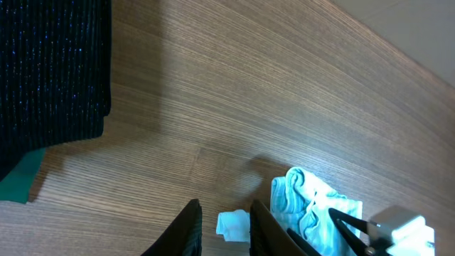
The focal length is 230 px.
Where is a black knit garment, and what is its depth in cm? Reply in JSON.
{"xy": [55, 31], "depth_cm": 12.2}
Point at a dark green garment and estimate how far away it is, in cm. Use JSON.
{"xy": [16, 183], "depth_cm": 20.8}
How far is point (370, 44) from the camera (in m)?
0.40
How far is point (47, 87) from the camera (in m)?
0.12
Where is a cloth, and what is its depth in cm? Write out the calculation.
Location: (232, 226)
Edge pixels: (233, 212), (233, 241)
Span in pixels = 241 − 212 = 29 px
Actual span ≈ 3.6 cm
Distance from the camera = focal length × actual span ÷ span in pixels = 230 × 3.6 ÷ 29 = 28.6 cm
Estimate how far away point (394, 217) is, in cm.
20.0
